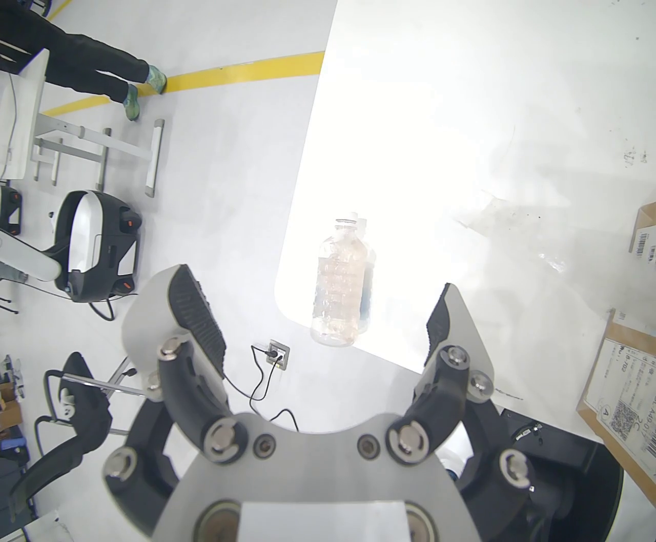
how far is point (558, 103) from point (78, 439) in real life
1.898 m
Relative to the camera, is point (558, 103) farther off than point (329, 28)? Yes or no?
no
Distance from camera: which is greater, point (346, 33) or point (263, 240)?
point (263, 240)
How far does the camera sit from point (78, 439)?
1.049 m
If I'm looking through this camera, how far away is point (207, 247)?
1.333 m
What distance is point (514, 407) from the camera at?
0.283 m
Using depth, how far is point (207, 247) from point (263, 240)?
0.371 m
